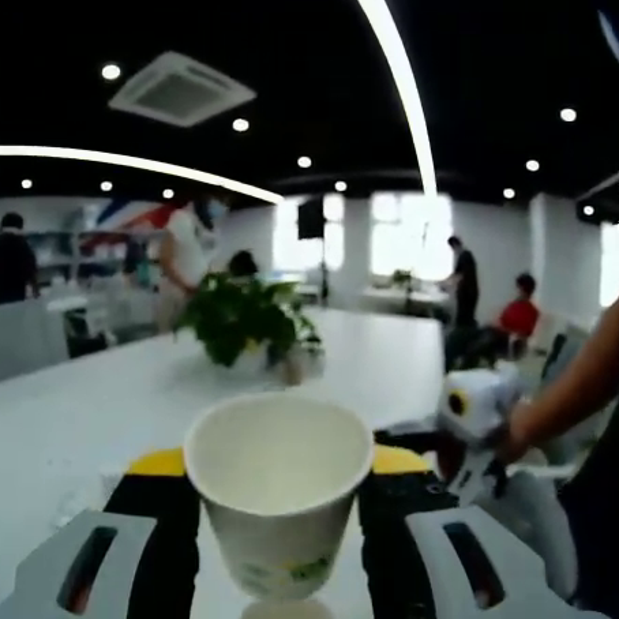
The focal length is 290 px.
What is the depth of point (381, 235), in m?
4.878
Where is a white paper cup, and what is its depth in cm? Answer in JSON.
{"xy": [276, 461], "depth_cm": 11.0}
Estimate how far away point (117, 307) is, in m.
2.553
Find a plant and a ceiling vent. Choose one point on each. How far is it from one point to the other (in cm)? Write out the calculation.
Plant: pixel (233, 314), depth ≈ 73.0 cm
Ceiling vent: pixel (179, 92), depth ≈ 163.0 cm
Gap in the image plane ≈ 189.3 cm
Depth gap = 163.0 − 73.0 = 90.0 cm
Total distance = √(gap in the image plane² + depth gap²) = √(189.3² + 90.0²) = 209.6 cm
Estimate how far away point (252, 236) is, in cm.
587.9
